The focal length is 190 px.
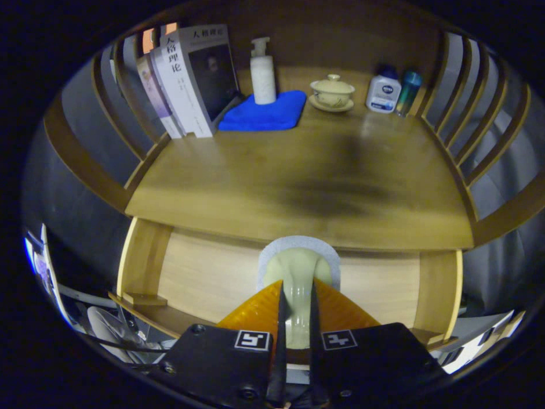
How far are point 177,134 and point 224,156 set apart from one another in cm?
14.4

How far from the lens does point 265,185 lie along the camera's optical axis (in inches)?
9.41

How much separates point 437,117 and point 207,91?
0.43 meters

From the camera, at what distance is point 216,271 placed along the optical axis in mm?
305

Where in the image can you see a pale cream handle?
(298,265)

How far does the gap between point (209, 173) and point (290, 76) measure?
0.942 ft

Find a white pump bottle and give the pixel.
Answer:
(263,71)

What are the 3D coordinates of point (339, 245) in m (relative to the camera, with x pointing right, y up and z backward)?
(0.070, -0.049, -0.188)

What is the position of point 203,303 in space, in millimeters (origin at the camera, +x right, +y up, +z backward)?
(-129, -194, -274)

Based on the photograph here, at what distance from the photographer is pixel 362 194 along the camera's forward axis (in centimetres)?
21.5

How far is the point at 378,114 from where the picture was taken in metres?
0.31

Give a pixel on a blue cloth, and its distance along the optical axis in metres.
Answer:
(266, 112), 0.313 metres

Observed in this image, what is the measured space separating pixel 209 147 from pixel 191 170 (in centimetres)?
5.8

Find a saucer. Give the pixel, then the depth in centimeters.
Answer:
(329, 109), 30.5 centimeters

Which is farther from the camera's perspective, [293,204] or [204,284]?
[204,284]

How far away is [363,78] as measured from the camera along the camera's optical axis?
270 millimetres

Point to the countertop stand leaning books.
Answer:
(191, 83)

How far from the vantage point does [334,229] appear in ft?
0.65

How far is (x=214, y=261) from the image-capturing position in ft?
1.04

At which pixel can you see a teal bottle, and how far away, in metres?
(408, 91), 0.244 metres

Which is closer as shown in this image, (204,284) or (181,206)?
(181,206)

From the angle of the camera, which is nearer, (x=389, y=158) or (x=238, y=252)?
(x=389, y=158)

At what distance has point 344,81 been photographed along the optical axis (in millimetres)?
294
